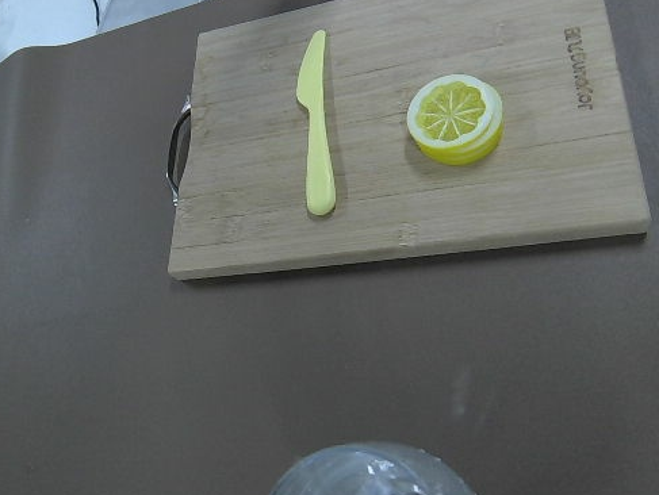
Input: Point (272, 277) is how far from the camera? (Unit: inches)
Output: around 18.2 in
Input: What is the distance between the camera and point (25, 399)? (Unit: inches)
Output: around 19.2 in
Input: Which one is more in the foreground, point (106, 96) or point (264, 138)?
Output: point (264, 138)
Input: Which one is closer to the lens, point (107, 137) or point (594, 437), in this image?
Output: point (594, 437)
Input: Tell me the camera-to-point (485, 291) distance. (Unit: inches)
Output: around 16.1 in
